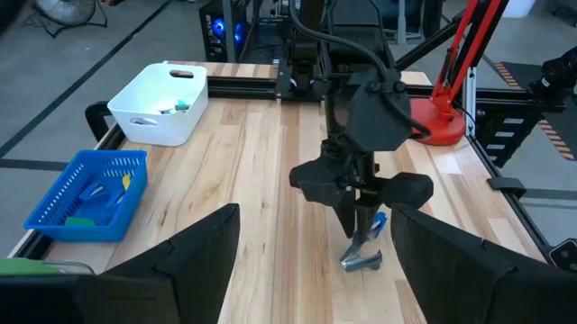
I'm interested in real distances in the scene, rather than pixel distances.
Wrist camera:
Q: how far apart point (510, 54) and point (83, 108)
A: 3.93 m.
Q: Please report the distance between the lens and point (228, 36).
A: 1.83 m.
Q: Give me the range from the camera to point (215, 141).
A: 0.59 m.
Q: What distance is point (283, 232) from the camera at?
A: 0.44 m.
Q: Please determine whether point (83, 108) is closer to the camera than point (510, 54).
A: Yep.
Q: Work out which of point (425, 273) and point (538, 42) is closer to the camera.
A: Point (425, 273).
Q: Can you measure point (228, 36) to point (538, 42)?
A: 3.49 m.
